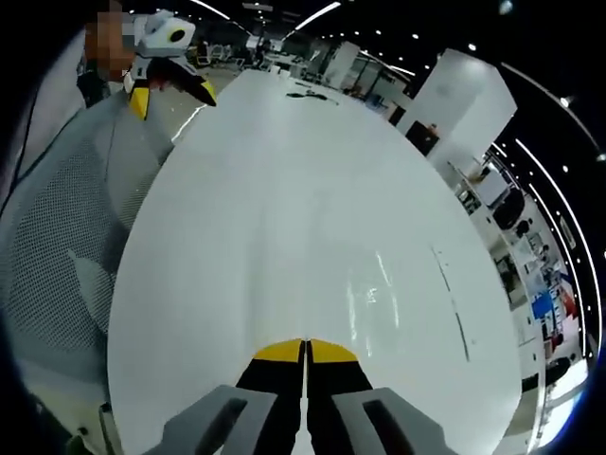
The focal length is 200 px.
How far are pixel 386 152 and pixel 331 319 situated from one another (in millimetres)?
705

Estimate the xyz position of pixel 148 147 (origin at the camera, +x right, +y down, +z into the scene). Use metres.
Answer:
(-0.274, -0.169, 0.241)

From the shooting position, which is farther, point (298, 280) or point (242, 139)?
point (242, 139)

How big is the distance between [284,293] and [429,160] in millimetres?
2771

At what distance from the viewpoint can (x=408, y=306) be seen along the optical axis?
27.8 centimetres

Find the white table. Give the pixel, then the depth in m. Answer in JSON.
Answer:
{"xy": [237, 190], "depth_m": 0.287}

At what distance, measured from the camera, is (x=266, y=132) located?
1.405 feet

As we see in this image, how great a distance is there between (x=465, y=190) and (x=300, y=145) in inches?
118.47

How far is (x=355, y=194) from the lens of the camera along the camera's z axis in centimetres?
39.4

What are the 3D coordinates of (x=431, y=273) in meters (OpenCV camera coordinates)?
(0.261, 0.062, 0.349)

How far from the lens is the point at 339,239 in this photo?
0.995ft

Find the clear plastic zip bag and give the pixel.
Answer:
(369, 284)

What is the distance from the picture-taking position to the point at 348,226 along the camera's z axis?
1.081 ft

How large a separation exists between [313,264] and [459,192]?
311.5cm

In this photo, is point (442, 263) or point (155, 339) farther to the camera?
point (442, 263)

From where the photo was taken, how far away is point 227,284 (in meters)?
0.204

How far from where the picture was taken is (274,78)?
97.4 centimetres

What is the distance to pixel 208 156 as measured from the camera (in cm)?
30.9

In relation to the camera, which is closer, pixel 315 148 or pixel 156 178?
pixel 156 178
